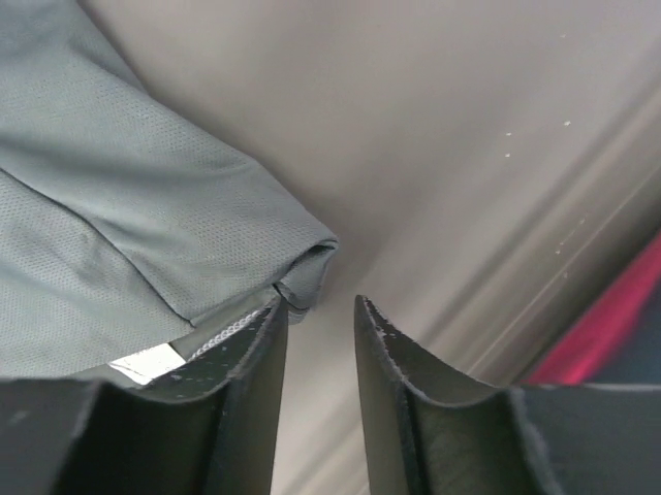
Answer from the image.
Prompt: Report fingertip-to-grey cloth at (140, 226) range.
A) 3.7 cm
B) 16.6 cm
C) 35.1 cm
D) 7.8 cm
Response: D

